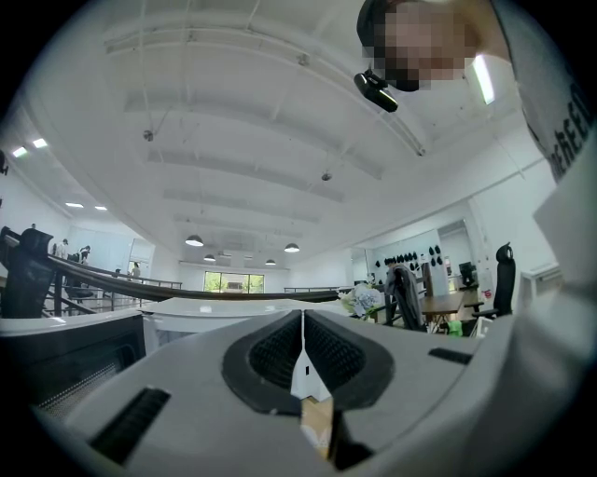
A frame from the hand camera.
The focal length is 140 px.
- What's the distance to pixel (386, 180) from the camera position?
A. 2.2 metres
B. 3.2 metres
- B.
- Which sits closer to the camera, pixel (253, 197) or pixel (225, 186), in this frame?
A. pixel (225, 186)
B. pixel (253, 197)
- A.
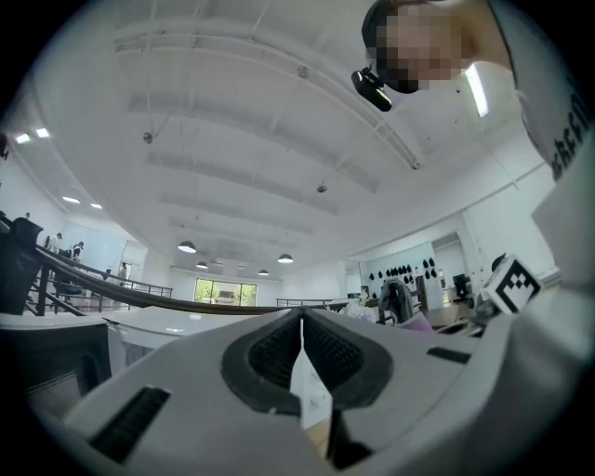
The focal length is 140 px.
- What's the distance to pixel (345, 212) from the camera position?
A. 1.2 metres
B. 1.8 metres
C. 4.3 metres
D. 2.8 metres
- C.
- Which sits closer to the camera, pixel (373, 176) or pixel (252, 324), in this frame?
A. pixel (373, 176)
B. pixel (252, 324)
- B.
